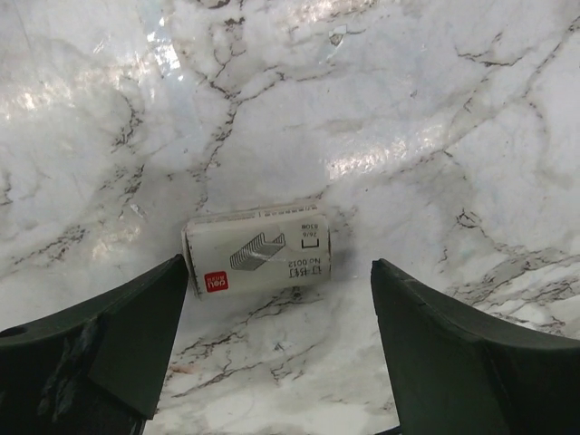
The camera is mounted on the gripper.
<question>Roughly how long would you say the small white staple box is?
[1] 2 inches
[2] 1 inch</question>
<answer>1</answer>
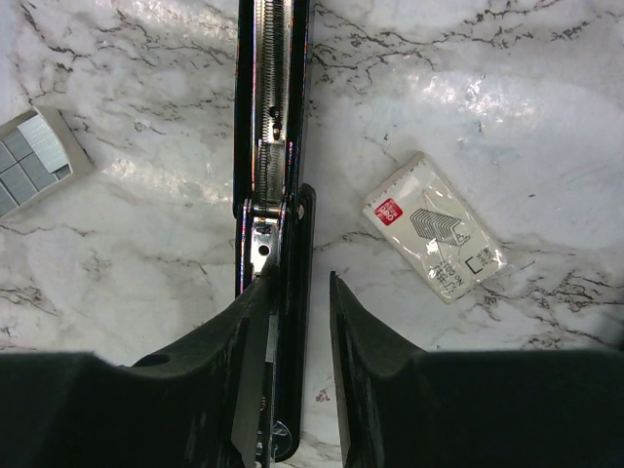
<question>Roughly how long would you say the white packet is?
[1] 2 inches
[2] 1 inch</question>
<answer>1</answer>
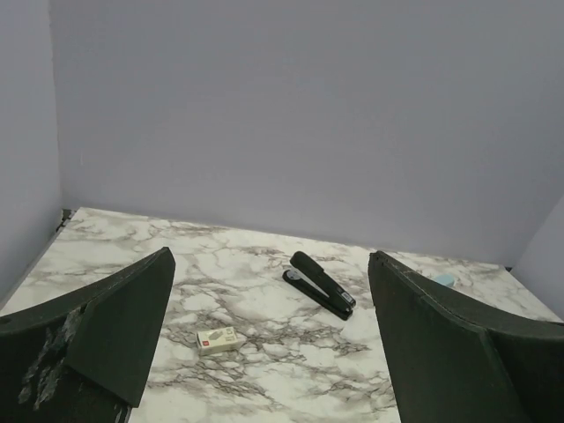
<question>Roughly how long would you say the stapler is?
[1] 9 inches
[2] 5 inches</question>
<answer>2</answer>
